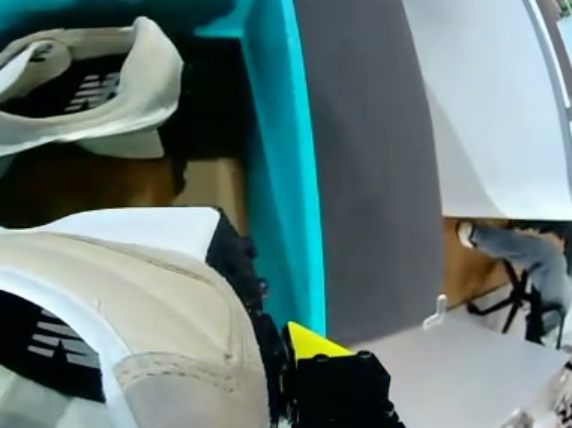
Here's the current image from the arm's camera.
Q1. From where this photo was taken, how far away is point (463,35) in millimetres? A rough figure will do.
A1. 714

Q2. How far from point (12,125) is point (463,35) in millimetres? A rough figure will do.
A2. 1013

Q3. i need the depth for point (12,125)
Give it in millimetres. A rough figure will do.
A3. 134

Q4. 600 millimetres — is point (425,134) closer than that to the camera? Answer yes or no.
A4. yes

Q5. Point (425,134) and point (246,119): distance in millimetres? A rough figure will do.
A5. 228

